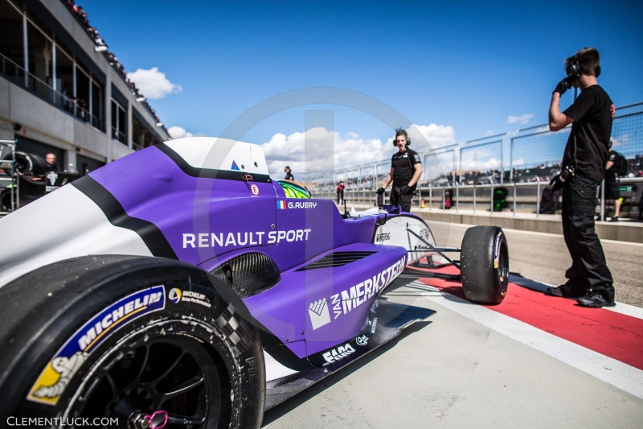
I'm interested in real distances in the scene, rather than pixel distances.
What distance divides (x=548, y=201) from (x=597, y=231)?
333 cm

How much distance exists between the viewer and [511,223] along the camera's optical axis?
30.7 ft

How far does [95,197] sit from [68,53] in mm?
19779

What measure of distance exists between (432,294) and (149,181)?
294cm

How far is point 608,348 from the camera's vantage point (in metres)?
2.38

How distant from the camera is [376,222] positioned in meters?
3.45

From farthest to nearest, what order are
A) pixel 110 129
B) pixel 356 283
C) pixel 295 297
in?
pixel 110 129 → pixel 356 283 → pixel 295 297

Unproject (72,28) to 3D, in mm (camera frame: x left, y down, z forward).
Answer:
(10852, -8100, 16188)

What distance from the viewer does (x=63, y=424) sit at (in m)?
0.83

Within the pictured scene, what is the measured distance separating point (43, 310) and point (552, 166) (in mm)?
11067

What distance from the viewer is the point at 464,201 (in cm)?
1324

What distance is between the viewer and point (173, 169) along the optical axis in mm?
1791

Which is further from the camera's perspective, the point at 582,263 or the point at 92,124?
the point at 92,124

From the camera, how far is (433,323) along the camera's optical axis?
2871 mm

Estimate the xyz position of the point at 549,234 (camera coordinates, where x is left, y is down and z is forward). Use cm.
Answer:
(-495, 44, 806)

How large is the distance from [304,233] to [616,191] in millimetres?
7618

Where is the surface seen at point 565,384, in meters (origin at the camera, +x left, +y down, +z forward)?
(-1.28, 0.89, 1.94)

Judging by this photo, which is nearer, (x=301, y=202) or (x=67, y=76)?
(x=301, y=202)

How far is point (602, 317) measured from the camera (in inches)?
117

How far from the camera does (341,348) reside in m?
2.06

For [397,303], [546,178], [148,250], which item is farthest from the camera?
[546,178]

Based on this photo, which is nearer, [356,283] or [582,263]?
[356,283]

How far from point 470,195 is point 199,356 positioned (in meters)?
13.1
